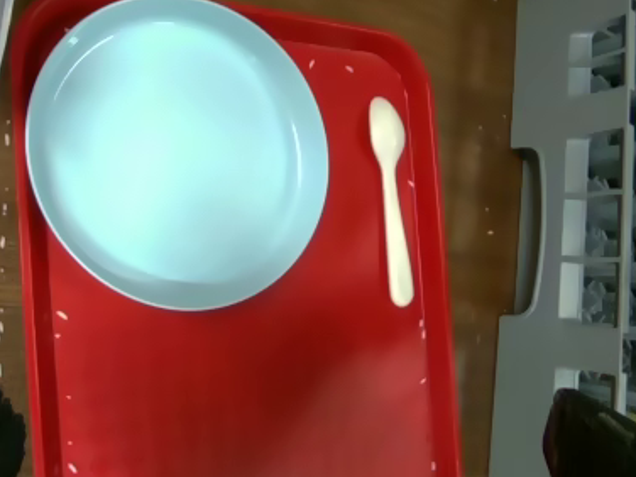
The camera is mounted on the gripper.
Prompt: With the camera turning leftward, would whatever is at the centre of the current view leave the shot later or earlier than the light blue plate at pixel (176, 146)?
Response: earlier

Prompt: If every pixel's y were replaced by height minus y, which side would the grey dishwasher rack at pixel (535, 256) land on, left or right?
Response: right

